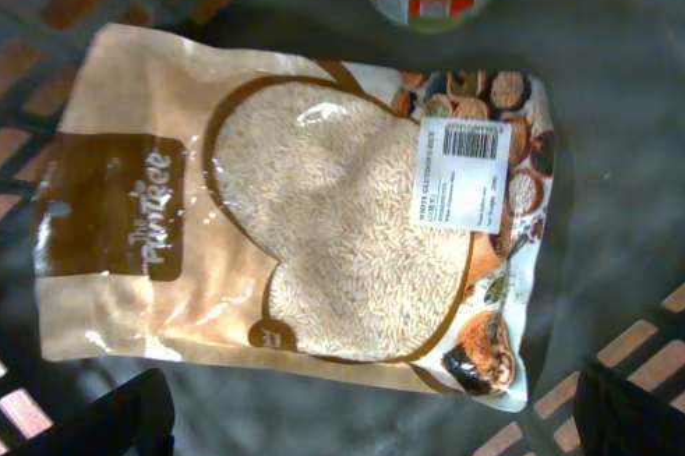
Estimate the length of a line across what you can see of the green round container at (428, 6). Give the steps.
True size ≈ 4.9 cm
Opposite edges: (374, 6), (483, 6)
Size in the image = 483 − 374 = 109 px
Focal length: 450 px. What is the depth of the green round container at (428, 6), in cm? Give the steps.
Distance = focal length × true size / size in the image = 450 × 4.9 / 109 = 20.2 cm
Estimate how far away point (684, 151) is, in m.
0.211
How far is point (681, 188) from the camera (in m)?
0.212
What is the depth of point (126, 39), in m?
0.179
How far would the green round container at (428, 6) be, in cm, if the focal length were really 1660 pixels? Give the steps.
Distance = focal length × true size / size in the image = 1660 × 4.9 / 109 = 74.6 cm
